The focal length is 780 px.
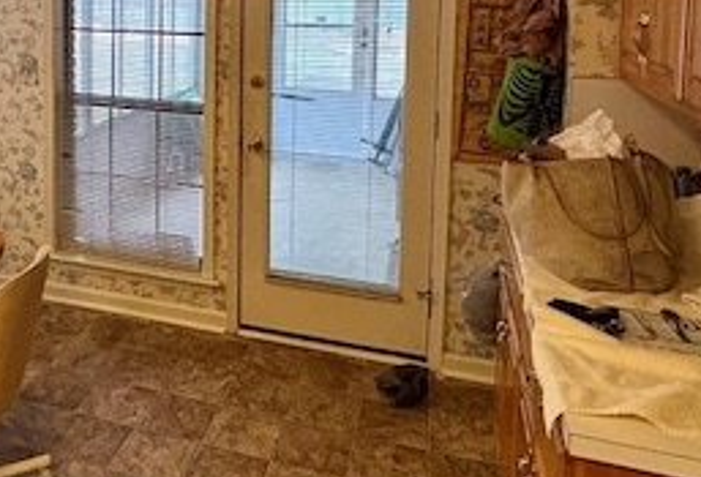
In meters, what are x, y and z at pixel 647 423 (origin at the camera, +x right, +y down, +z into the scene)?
(0.46, 0.29, 1.54)

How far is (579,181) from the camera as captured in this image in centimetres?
212

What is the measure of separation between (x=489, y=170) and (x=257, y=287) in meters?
1.14

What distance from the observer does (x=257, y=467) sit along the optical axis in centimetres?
280

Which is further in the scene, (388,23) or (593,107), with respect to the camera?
(388,23)

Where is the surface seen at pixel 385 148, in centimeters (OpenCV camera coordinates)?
(13, -39, 343)

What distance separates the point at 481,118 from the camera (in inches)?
130

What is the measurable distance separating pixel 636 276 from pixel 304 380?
1.62 metres

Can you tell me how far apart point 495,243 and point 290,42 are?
117 centimetres

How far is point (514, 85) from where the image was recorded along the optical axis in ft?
9.55

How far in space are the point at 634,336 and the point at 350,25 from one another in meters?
1.87

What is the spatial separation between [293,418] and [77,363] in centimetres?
95

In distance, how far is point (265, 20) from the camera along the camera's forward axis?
3.32 metres

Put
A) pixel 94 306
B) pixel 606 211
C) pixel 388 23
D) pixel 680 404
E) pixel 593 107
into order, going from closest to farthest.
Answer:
pixel 680 404
pixel 606 211
pixel 593 107
pixel 388 23
pixel 94 306

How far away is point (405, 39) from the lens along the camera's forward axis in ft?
10.7

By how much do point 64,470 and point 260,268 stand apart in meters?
1.35

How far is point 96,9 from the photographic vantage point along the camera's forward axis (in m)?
3.50

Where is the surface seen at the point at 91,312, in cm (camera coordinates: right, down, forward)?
(-129, 37, 384)

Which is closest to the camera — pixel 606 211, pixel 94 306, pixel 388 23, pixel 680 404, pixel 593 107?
pixel 680 404

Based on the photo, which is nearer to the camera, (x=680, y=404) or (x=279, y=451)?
(x=680, y=404)

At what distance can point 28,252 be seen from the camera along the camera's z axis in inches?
153

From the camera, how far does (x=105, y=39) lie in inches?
139

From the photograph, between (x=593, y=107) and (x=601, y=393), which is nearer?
(x=601, y=393)
